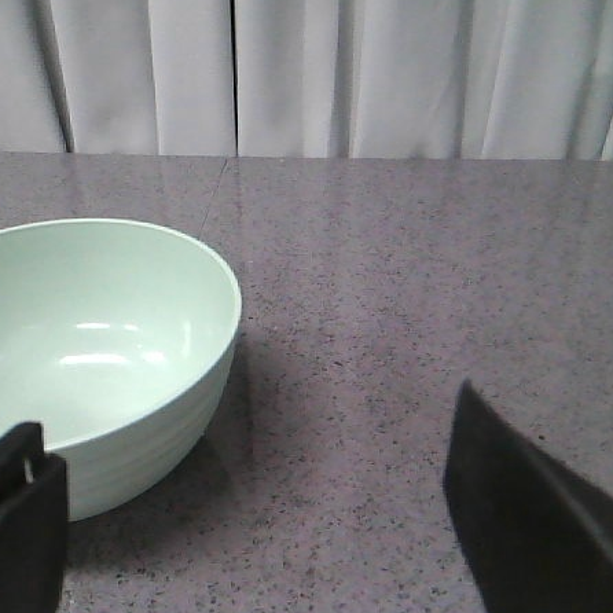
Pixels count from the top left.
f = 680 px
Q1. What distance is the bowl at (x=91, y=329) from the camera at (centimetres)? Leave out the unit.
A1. 43.5

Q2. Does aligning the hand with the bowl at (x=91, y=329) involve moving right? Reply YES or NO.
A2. NO.

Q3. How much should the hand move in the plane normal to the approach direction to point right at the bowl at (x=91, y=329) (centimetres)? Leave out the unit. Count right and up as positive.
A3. [-9.9, -11.1]

